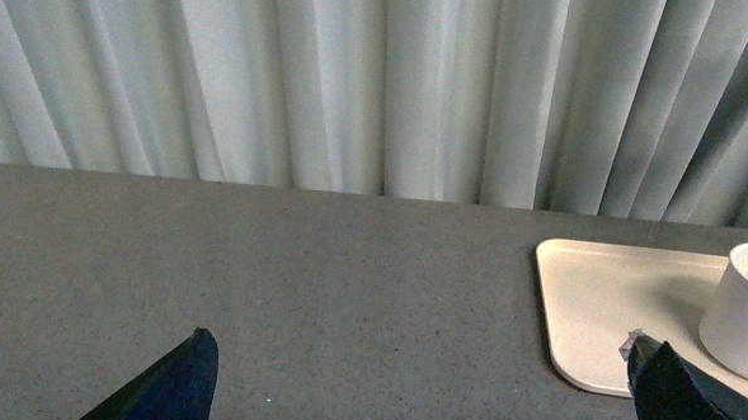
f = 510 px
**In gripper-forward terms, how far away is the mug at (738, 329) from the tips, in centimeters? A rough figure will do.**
Around 24 cm to go.

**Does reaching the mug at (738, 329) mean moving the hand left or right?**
The mug at (738, 329)? right.

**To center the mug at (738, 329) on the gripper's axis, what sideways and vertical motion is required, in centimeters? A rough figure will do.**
Move the gripper 29 cm to the right and 20 cm down.

